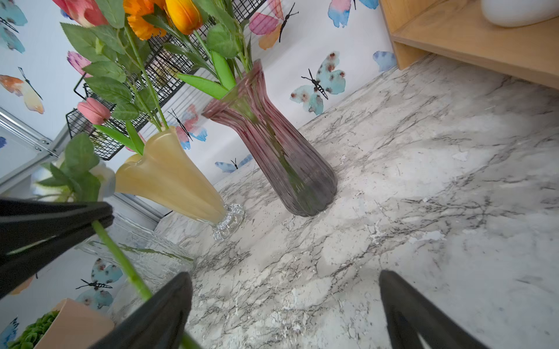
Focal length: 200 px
Tallying items from right to left across the image, does the yellow vase near <160, 175> get tallied before the purple vase near <300, 173>?
no

Suppose the yellow vase near <160, 175> leans over sideways onto the purple vase near <300, 173>. Which side of the yellow vase near <160, 175> should be propped, right or left, camera's view?
right

